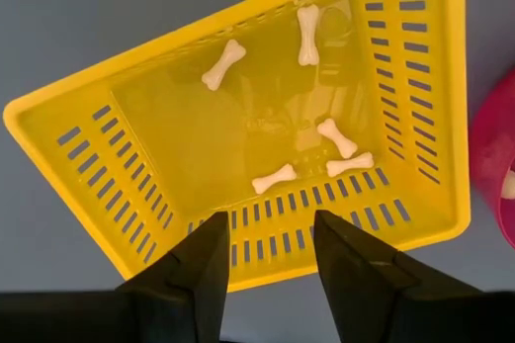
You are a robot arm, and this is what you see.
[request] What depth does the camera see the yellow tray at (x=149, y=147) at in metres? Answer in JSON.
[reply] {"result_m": 0.176}
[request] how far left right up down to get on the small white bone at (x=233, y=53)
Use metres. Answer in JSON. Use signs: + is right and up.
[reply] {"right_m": -0.015, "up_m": 0.057}
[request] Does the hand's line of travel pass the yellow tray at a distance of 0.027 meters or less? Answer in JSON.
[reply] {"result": false}
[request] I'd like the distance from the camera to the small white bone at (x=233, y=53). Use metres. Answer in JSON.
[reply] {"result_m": 0.148}
